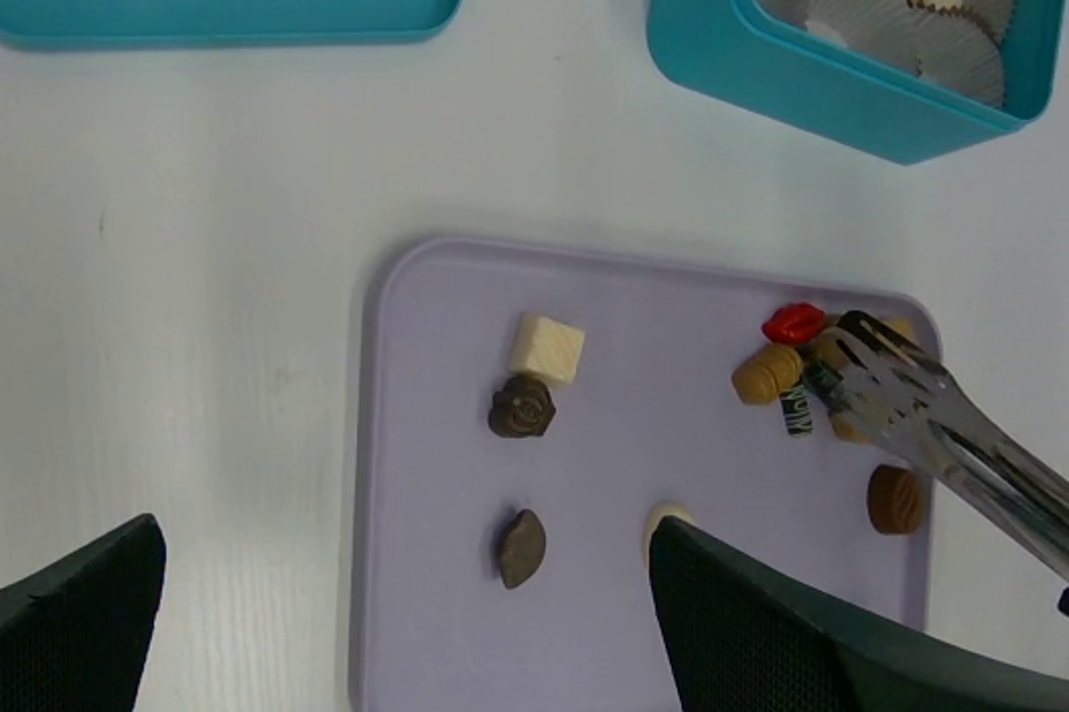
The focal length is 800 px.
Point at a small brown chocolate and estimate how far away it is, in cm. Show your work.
Location: (524, 410)
Edges: (493, 406), (554, 406)
Span in pixels = 554 − 493 = 61 px
True span ≈ 2.5 cm
Depth = focal length × true span ÷ span in pixels = 800 × 2.5 ÷ 61 = 32.8 cm
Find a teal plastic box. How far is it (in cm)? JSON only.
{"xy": [713, 39], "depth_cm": 32.9}
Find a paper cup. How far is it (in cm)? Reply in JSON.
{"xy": [857, 13], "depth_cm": 37.9}
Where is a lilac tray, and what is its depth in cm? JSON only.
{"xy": [477, 674], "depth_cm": 33.8}
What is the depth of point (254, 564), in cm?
30.6
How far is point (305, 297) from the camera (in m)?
0.309
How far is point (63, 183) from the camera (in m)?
0.279
